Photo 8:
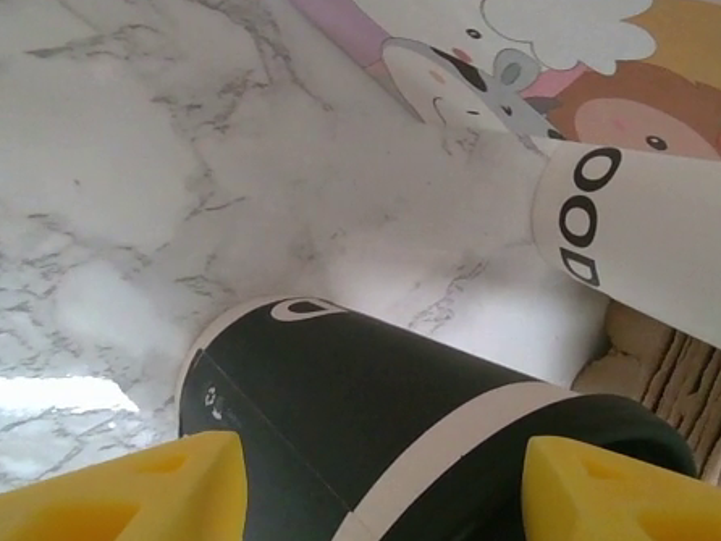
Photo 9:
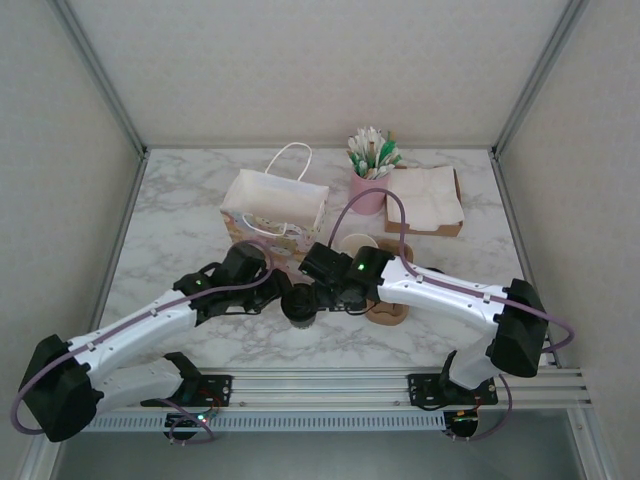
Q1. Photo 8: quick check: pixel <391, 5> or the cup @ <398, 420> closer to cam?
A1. cup @ <398, 420>

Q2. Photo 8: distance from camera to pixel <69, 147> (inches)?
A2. 5.9

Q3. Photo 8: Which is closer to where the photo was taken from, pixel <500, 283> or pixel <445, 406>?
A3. pixel <445, 406>

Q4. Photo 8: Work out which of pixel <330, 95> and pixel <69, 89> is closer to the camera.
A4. pixel <69, 89>

